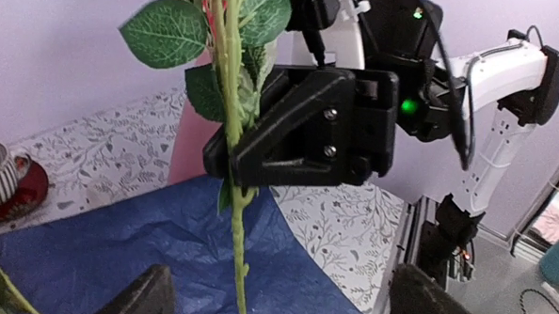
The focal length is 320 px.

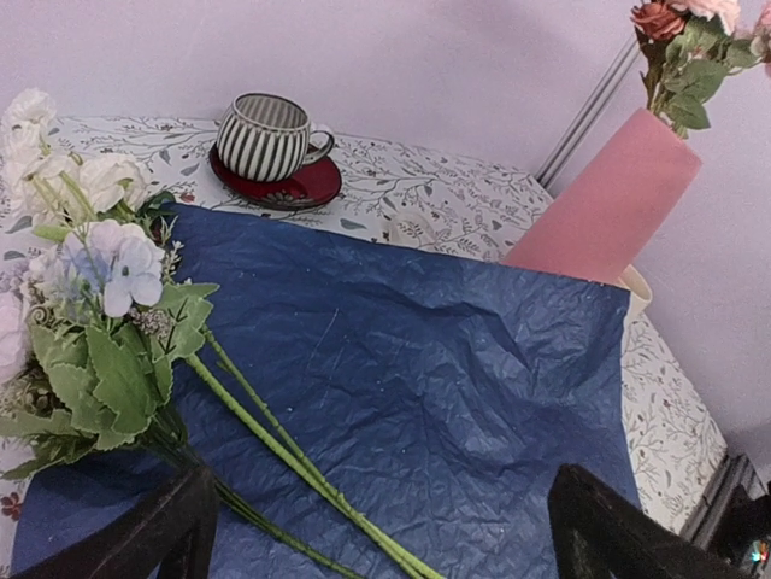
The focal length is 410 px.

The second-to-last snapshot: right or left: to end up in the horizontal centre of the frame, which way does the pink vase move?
right
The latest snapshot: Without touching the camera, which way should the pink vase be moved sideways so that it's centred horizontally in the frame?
left
